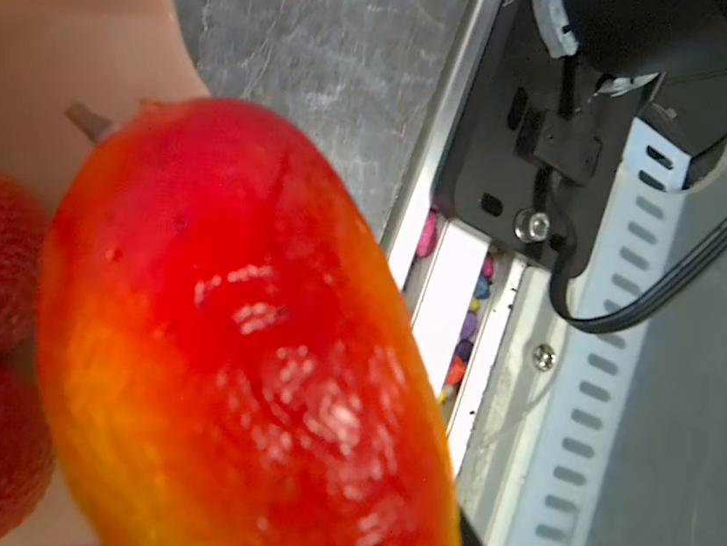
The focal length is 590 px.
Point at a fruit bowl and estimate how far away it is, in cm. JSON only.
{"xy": [20, 17], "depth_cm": 13.4}
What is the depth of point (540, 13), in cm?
21.5
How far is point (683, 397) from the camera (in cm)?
25.6
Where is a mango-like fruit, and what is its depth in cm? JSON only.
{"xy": [235, 387], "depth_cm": 5.5}
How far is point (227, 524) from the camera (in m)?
0.06
